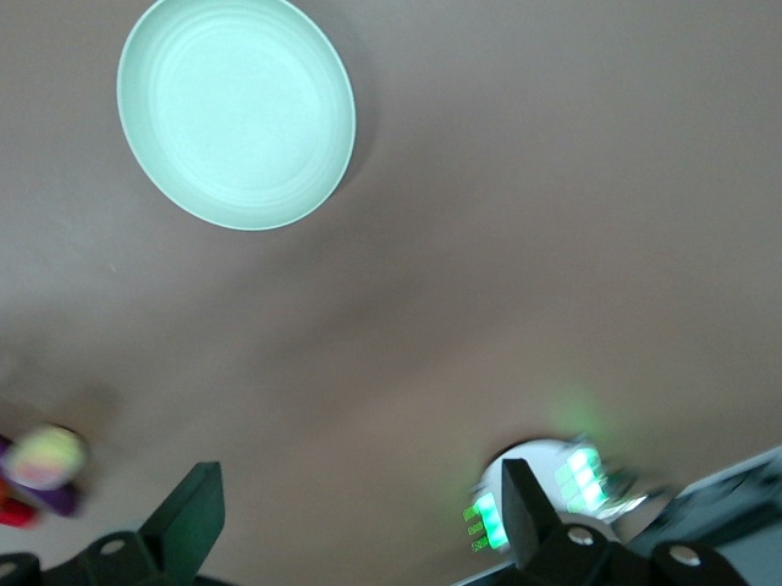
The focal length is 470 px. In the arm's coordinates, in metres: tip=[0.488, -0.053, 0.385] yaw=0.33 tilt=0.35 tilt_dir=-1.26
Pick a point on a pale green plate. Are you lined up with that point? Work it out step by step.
Pale green plate: at (235, 94)
Spot straight below the gripper: (381, 187)
Offset right in the image ≈ -0.142 m
Offset up in the image ≈ 0.095 m
Image right, in the arm's axes = (cos(yaw), sin(yaw)) = (cos(0.33), sin(0.33)) = (0.946, 0.324)
Image up, in the arm's axes = (-sin(yaw), cos(yaw)) = (-0.324, 0.946)
Move = offset right × image right + offset up × image up = -0.142 × (0.946, 0.324) + 0.095 × (-0.324, 0.946) = (-0.165, 0.044) m
Target = tip + move = (0.488, -0.053) + (-0.165, 0.044) = (0.323, -0.009) m
Length of the move = √((-0.165)² + 0.044²) = 0.171 m
Lined up (within 0.02 m)? 0.171 ≥ 0.02, so no
